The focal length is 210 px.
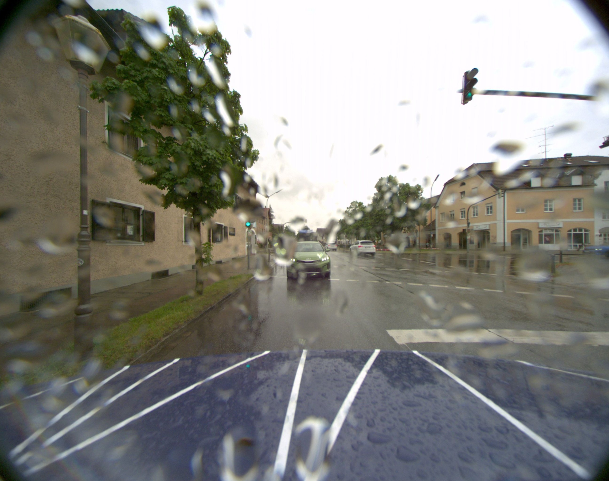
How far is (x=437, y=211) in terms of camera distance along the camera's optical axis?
3974cm

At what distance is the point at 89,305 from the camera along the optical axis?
550 centimetres

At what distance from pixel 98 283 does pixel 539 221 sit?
41184mm

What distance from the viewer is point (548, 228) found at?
1052 inches

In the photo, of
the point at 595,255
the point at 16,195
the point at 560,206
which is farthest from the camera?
the point at 560,206

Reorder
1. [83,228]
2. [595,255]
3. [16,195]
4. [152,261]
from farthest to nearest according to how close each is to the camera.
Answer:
[595,255]
[152,261]
[83,228]
[16,195]

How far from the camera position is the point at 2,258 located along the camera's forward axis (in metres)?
4.27

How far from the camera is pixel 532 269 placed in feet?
37.9

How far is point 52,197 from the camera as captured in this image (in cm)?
506

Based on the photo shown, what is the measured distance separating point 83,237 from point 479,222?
132ft

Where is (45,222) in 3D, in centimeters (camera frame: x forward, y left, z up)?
(494, 600, 47)

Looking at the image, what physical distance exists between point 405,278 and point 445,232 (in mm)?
35365

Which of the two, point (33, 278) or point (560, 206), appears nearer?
point (33, 278)

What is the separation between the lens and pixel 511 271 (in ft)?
110

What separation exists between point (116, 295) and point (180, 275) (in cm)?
335

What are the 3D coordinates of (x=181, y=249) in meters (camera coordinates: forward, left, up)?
(9.94, 5.79, -0.29)

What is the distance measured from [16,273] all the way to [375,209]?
3915cm

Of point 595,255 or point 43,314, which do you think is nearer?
point 43,314

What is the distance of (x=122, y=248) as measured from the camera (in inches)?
271

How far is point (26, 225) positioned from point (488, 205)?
40.3 meters

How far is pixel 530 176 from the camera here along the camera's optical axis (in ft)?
89.4

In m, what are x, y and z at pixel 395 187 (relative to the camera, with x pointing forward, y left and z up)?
(36.01, -15.10, 9.29)

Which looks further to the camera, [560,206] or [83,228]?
[560,206]
